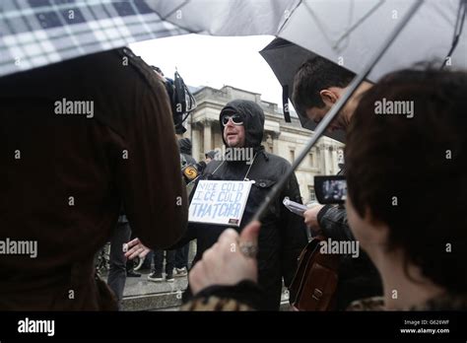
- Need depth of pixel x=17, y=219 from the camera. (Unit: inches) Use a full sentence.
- Pixel x=17, y=219 sits 76.3 in from the camera.
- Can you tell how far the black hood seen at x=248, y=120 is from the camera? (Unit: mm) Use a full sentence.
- In camera coordinates, the black hood seen at x=248, y=120 has a depth of 3463 mm.
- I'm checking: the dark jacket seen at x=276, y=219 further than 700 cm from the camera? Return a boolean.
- false
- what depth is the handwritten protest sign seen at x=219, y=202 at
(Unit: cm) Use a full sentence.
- In camera coordinates, the handwritten protest sign seen at x=219, y=202 has a depth of 319.7 cm.
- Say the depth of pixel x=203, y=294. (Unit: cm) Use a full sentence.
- From the lens, pixel x=203, y=294 is about 185.9 cm away.
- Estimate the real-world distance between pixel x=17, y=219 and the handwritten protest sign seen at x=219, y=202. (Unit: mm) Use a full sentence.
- The distance separating pixel x=17, y=219 and the handwritten protest sign seen at x=219, y=202 is roughly 1423 mm.
